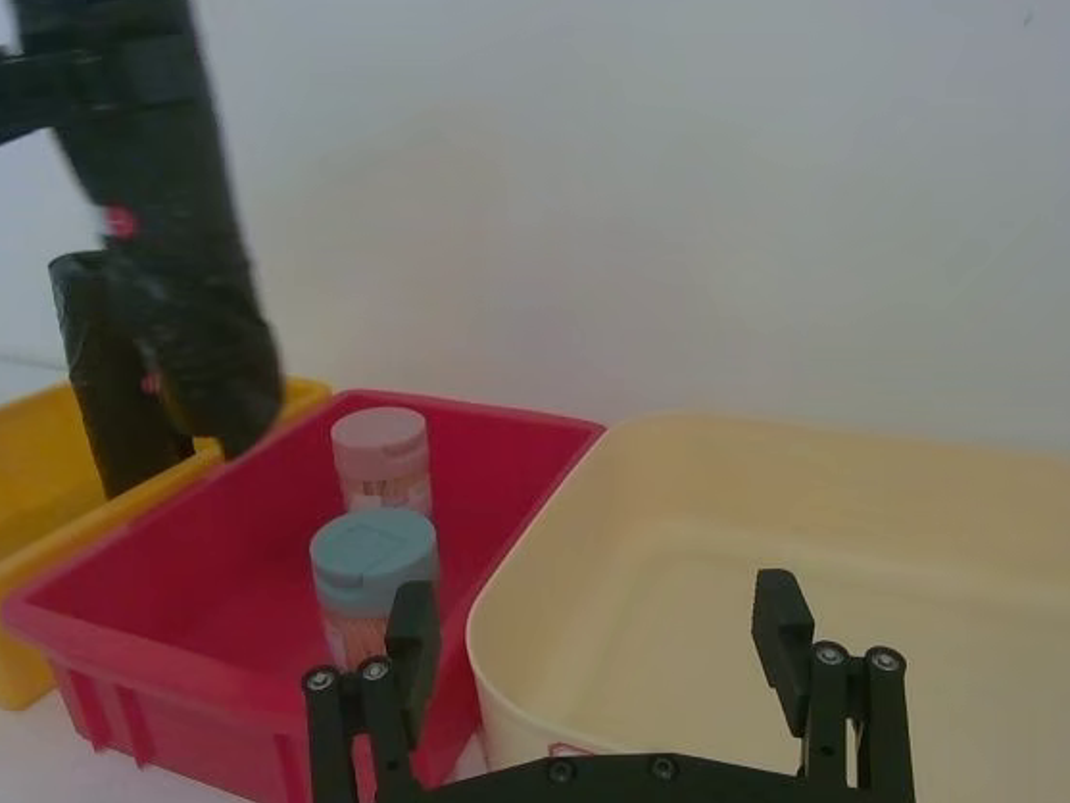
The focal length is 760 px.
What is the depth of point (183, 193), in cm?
25.7
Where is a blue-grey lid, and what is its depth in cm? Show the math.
Position in the image: (373, 550)
Opposite edges: (314, 572), (436, 553)
Span in pixels = √((436 - 314)² + (572 - 553)²) = 123 px
Physical span ≈ 4.6 cm
Distance = focal length × physical span / span in pixels = 760 × 4.6 / 123 = 28.4 cm
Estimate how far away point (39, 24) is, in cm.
22.1
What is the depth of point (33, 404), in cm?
47.1
